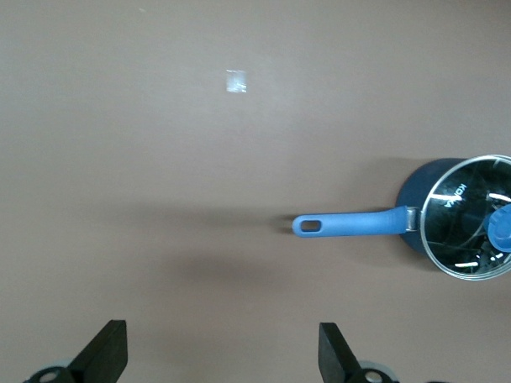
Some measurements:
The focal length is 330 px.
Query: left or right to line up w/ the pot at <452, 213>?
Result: Right
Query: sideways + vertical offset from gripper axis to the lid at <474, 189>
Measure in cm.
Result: 31 cm right; 6 cm up
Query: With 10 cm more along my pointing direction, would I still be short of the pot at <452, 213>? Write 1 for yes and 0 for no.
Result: 1
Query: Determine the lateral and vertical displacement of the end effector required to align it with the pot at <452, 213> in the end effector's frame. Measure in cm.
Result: 29 cm right; 3 cm up
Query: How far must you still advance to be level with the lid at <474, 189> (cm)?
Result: ~27 cm
